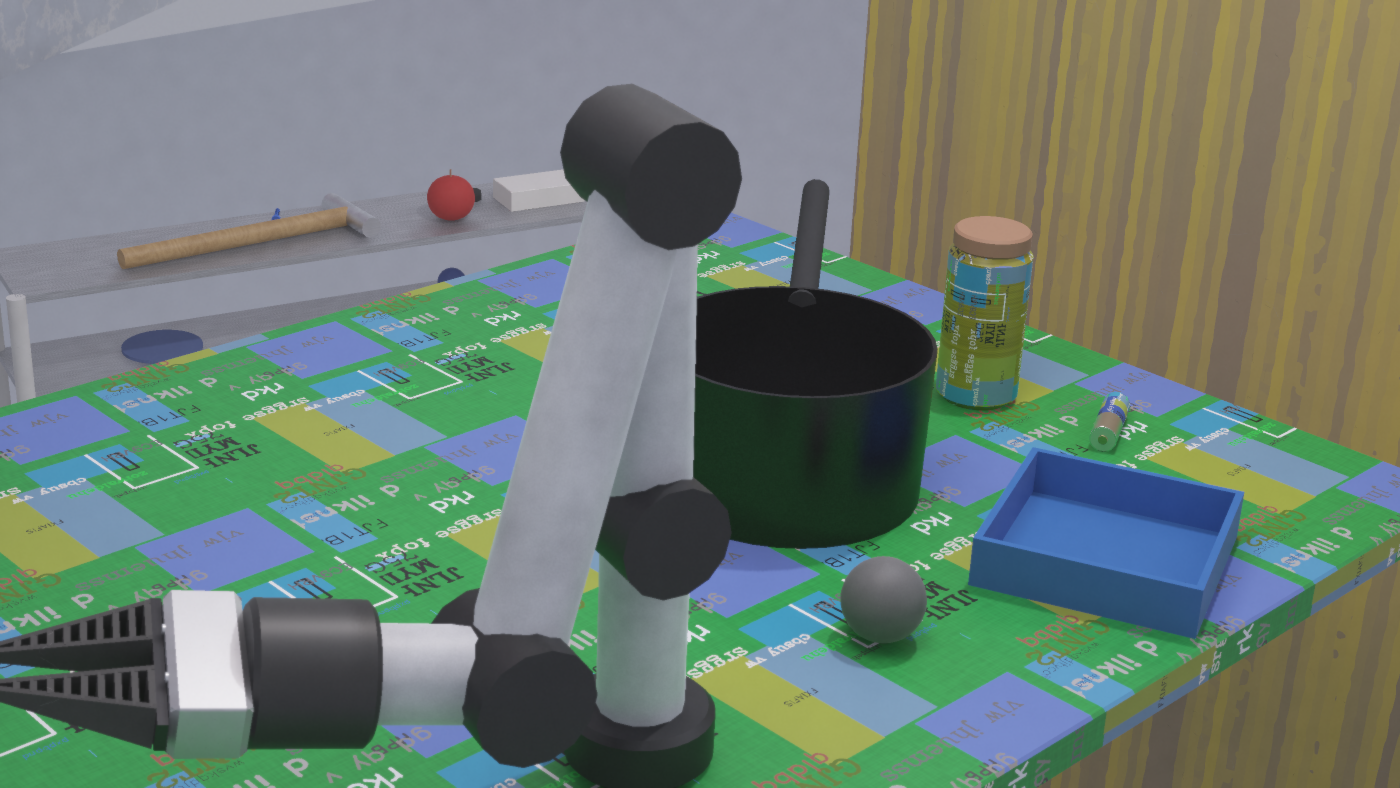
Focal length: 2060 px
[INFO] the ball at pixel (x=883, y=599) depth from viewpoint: 4 ft
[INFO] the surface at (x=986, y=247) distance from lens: 5 ft
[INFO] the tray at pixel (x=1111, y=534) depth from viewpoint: 5 ft
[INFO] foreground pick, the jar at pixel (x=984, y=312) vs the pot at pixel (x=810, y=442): The pot
